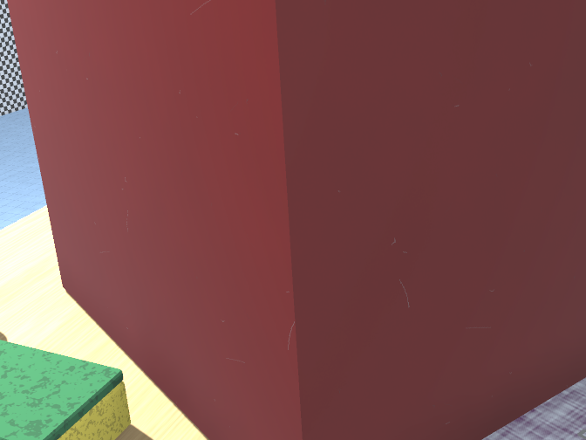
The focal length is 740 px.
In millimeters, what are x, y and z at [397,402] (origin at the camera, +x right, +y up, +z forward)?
(44, -77, 315)

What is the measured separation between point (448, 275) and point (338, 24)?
12.2cm

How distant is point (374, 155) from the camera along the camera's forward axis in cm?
26.7

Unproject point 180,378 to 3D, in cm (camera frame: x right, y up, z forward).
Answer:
(-5.8, -8.2, 38.3)

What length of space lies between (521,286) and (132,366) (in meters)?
0.230

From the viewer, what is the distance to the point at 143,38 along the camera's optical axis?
1.017ft

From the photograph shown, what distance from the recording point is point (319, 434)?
11.52 inches

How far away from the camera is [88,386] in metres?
0.365

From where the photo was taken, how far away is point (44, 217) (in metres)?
0.675

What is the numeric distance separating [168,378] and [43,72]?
19.5 cm

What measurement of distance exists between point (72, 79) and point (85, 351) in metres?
0.169

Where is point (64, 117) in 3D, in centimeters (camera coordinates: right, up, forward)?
(-13.2, 5.9, 42.8)

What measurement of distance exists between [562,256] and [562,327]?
4.2cm

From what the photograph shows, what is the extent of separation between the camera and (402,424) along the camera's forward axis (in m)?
0.322

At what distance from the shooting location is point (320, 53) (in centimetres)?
24.1

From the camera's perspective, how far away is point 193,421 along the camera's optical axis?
384 mm

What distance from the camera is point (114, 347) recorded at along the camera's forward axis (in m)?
0.463

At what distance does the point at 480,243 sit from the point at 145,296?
178 millimetres
